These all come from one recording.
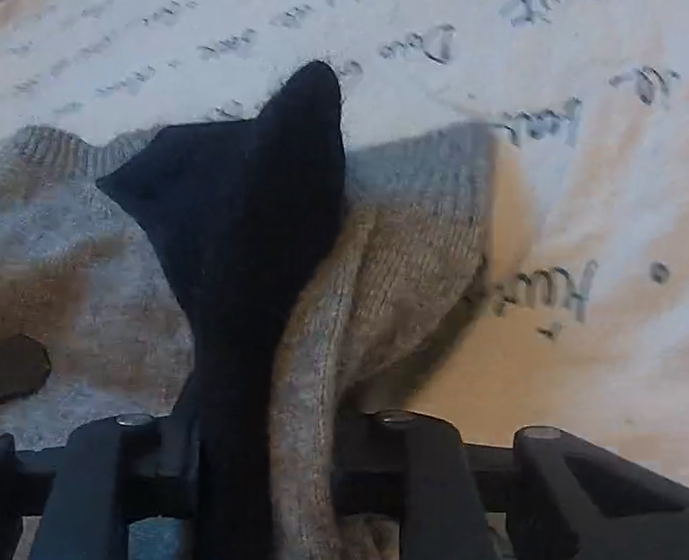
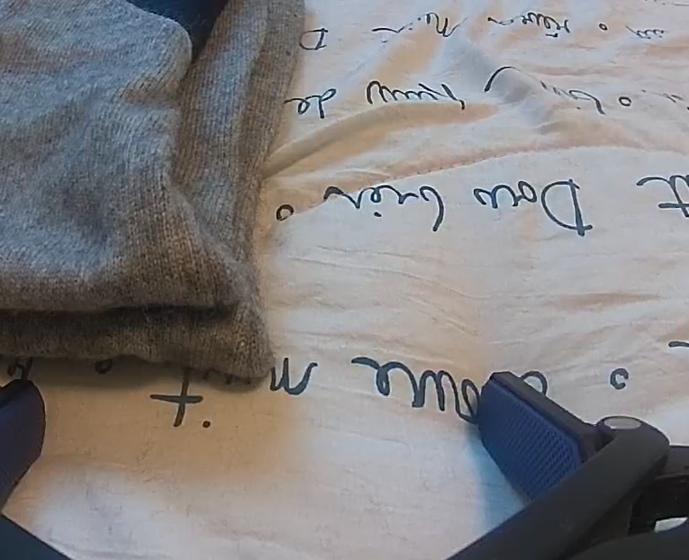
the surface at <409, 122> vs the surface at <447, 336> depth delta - 6.5 centimeters
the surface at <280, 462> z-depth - 13.0 centimeters
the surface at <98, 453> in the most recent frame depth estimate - 12.7 centimeters
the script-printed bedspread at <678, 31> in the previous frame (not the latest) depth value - 18.8 centimeters
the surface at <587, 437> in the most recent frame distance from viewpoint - 9.1 centimeters
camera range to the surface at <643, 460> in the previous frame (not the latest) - 13.1 centimeters
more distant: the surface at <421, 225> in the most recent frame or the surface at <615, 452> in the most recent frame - the surface at <421, 225> in the most recent frame
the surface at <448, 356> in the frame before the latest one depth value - 16.6 centimeters
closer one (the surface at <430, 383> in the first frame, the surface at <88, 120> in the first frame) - the surface at <430, 383> in the first frame
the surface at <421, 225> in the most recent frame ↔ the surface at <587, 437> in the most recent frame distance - 10.0 centimeters
